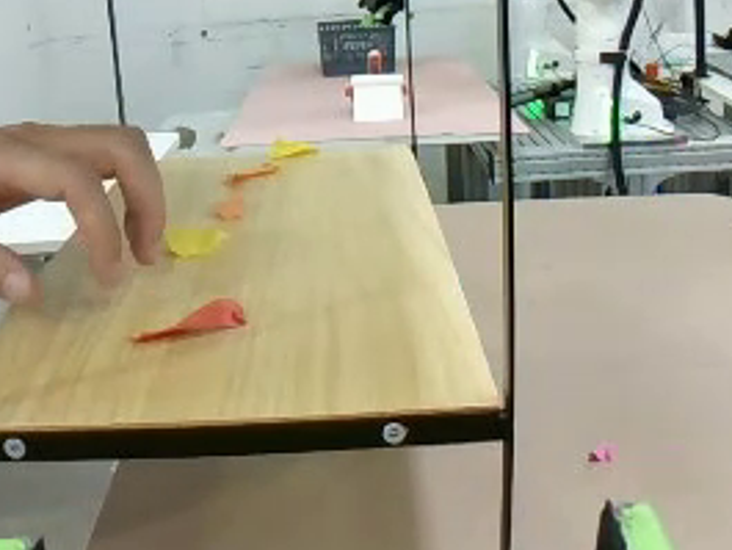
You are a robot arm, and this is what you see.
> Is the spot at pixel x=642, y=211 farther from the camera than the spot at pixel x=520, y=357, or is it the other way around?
The spot at pixel x=642, y=211 is the more distant one.
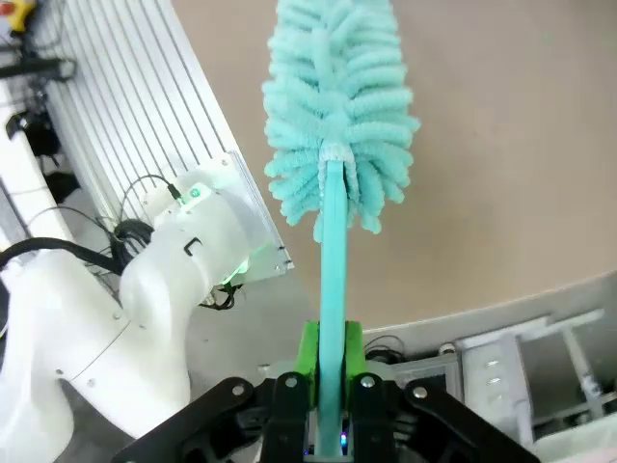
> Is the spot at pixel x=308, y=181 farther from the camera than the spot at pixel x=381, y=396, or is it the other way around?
The spot at pixel x=308, y=181 is the more distant one.
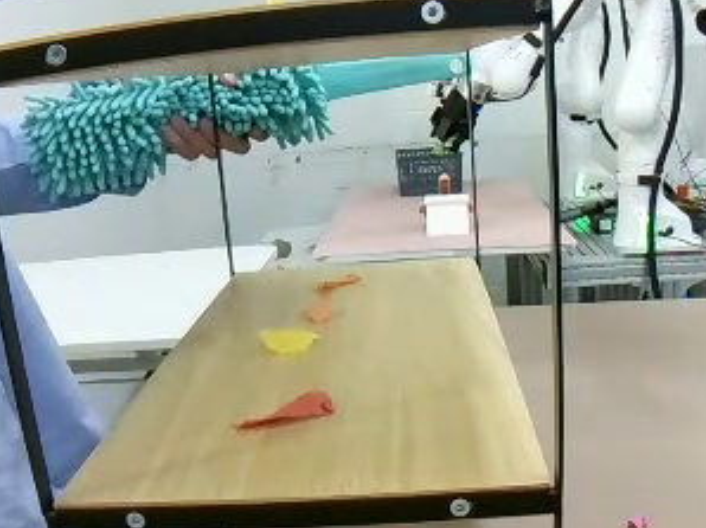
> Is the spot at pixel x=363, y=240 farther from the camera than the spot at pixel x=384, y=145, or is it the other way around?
The spot at pixel x=384, y=145 is the more distant one.
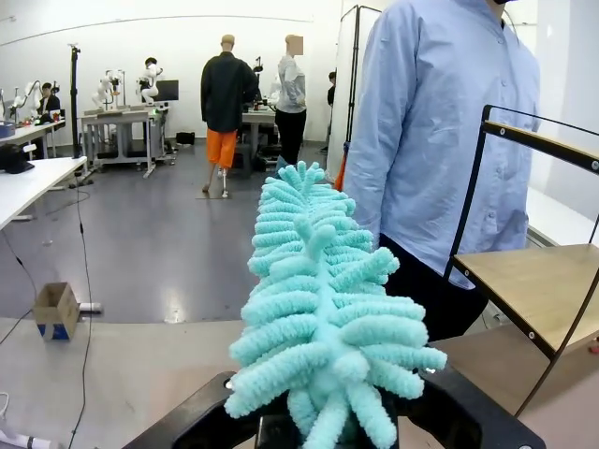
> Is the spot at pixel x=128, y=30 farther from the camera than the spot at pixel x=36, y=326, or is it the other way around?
The spot at pixel x=128, y=30 is the more distant one.
